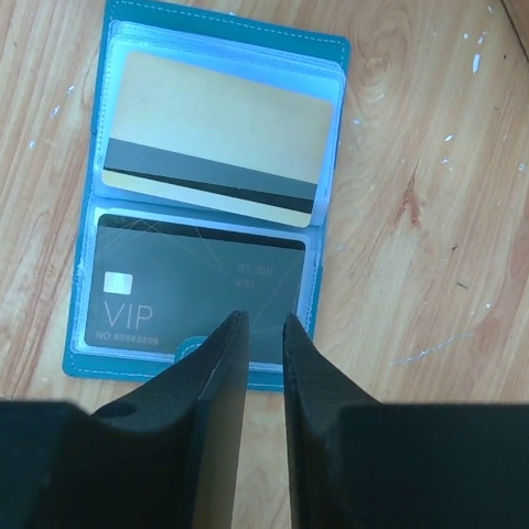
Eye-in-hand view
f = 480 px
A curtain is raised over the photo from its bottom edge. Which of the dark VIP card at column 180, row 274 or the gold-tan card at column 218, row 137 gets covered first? the dark VIP card
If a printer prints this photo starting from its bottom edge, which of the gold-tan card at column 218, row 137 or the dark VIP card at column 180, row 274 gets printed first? the dark VIP card
